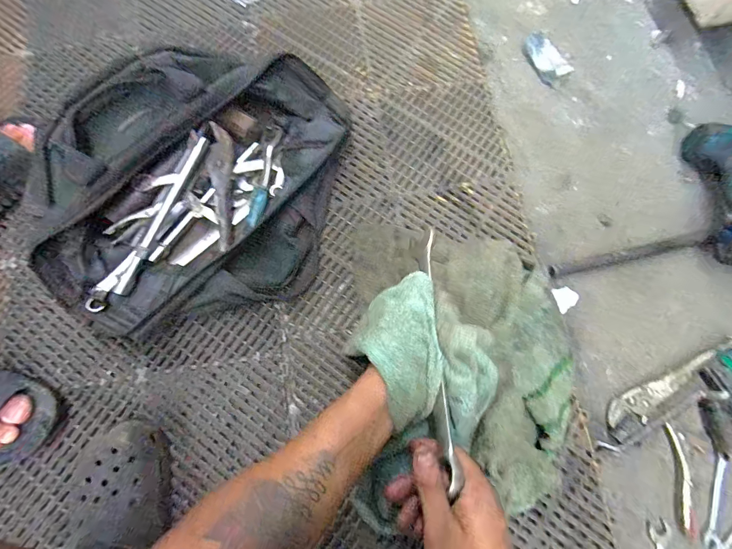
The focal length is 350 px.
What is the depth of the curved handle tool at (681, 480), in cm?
48.6
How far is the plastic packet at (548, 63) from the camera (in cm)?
64.9
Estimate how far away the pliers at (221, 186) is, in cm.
53.5
